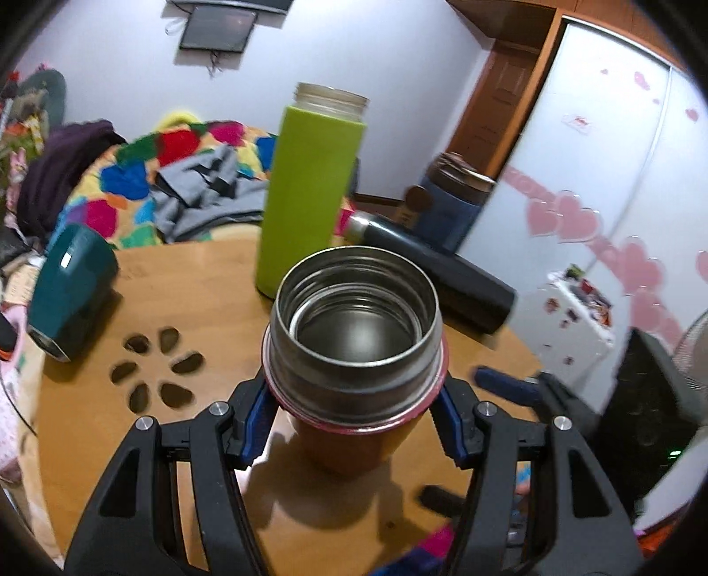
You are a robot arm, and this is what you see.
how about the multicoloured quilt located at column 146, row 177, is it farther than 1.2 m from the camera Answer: No
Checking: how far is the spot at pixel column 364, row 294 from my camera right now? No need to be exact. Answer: ~0.11 m
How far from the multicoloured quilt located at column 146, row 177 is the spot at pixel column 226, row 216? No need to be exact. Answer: ~0.34 m
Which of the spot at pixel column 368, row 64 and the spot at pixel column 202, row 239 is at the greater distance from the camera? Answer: The spot at pixel column 368, row 64
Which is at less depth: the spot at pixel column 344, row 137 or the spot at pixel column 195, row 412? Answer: The spot at pixel column 195, row 412
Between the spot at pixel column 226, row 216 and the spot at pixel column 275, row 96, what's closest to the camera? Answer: The spot at pixel column 226, row 216
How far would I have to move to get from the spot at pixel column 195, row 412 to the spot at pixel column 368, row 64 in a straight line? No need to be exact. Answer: ~2.14 m
